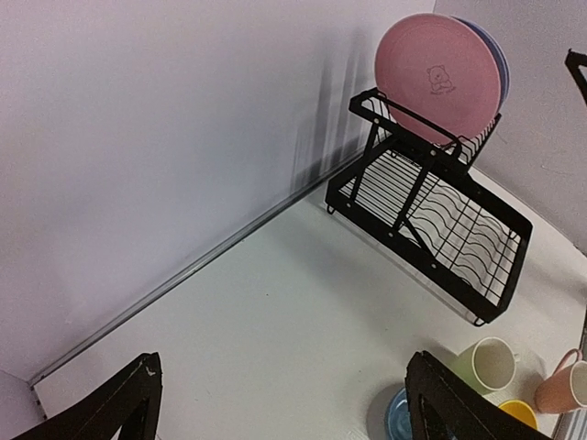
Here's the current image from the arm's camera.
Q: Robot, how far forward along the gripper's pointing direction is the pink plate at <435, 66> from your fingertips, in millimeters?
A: Approximately 375 mm
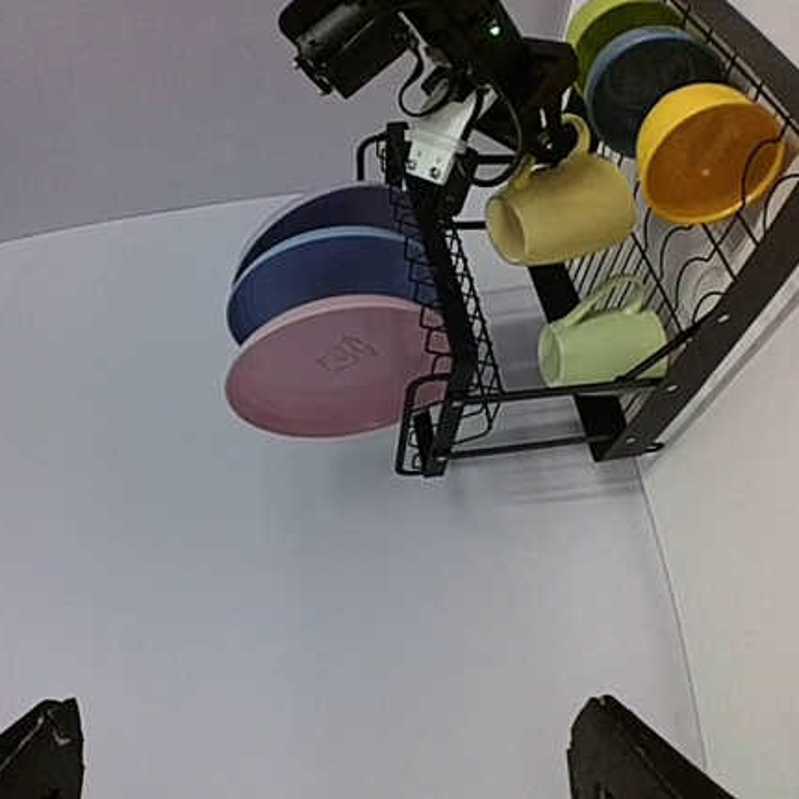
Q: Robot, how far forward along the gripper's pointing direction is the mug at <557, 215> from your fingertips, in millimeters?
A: Approximately 392 mm
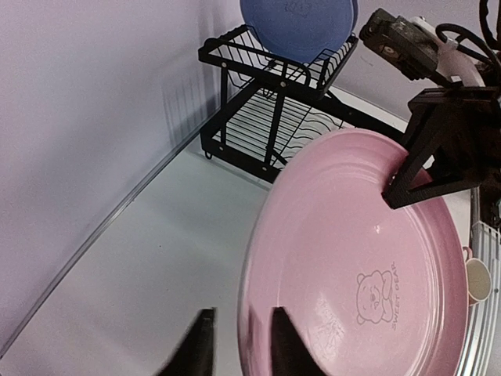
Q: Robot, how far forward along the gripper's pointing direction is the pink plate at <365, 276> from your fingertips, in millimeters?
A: Approximately 41 mm
